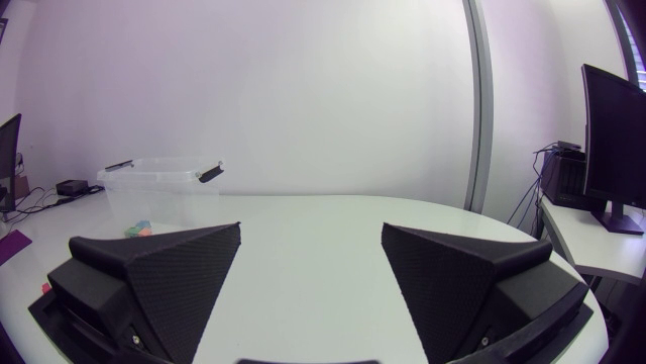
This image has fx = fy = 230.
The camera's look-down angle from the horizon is 15 deg.
